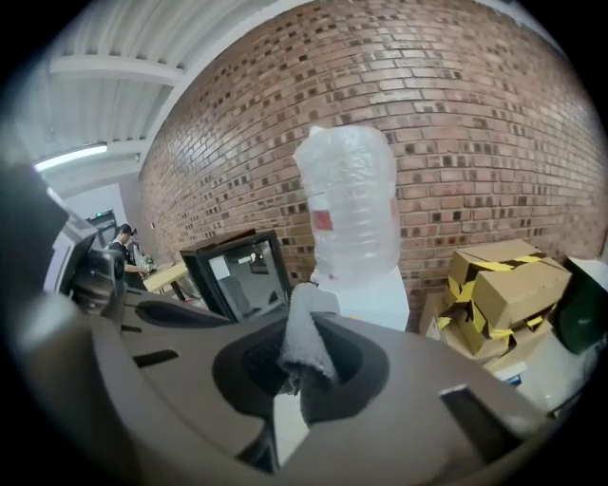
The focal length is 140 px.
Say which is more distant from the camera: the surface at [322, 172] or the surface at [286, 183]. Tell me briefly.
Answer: Looks like the surface at [286, 183].
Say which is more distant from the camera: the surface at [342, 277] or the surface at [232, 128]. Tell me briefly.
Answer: Looks like the surface at [232, 128].
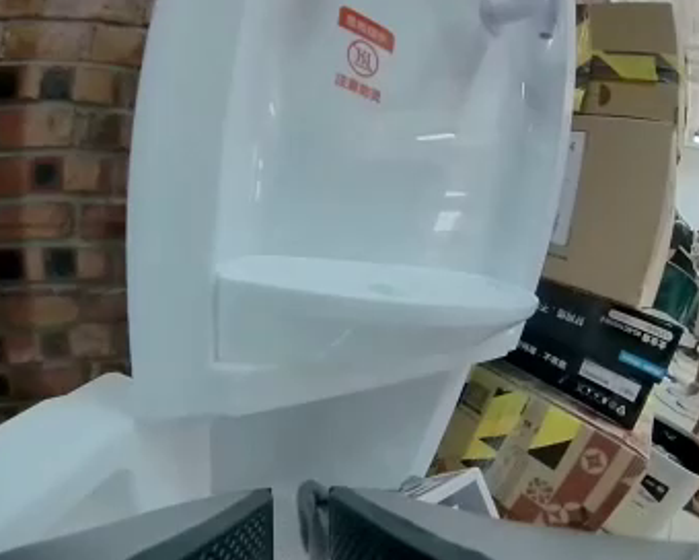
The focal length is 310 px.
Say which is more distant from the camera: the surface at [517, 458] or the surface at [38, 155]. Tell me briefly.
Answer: Looks like the surface at [517, 458].
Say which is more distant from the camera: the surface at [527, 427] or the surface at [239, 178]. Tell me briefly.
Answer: Looks like the surface at [527, 427].
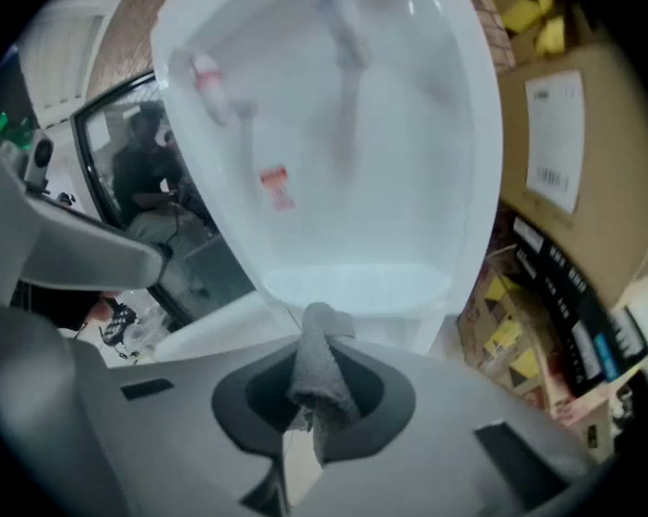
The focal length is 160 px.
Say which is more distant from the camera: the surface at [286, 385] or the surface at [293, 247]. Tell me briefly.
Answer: Looks like the surface at [293, 247].
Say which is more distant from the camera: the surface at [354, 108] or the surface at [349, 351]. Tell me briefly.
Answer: Looks like the surface at [354, 108].
